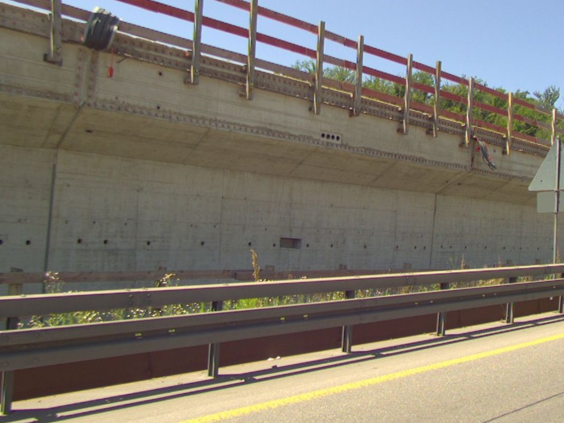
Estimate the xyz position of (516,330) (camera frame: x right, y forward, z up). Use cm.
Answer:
(367, 858, -179)

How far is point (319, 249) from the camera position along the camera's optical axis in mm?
12749

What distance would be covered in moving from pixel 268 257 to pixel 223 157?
236 centimetres

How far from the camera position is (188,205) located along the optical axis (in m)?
10.7

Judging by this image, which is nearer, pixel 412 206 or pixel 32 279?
pixel 32 279

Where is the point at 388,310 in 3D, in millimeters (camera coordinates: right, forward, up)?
(1379, 7117, -1222)

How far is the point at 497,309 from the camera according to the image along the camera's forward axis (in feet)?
34.6

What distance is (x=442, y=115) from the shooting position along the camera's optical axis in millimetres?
13789

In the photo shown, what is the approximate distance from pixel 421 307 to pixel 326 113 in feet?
16.8

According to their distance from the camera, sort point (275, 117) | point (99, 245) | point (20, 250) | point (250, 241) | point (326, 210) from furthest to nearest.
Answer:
point (326, 210) → point (250, 241) → point (275, 117) → point (99, 245) → point (20, 250)

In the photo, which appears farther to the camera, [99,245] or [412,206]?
[412,206]

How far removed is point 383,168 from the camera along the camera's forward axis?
1305cm

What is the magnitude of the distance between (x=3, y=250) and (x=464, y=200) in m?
12.2

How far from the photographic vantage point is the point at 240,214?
451 inches

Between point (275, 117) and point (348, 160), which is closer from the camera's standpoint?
point (275, 117)

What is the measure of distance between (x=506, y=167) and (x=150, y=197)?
33.9 feet

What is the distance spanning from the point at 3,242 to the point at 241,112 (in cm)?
437

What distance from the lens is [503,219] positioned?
17563 millimetres

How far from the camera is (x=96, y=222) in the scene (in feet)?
31.6

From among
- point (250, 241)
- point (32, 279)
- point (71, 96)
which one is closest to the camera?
point (32, 279)

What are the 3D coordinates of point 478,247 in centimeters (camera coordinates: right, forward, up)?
(594, 1669, -105)

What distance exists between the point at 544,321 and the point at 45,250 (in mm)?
8443

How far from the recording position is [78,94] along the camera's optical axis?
8440 millimetres
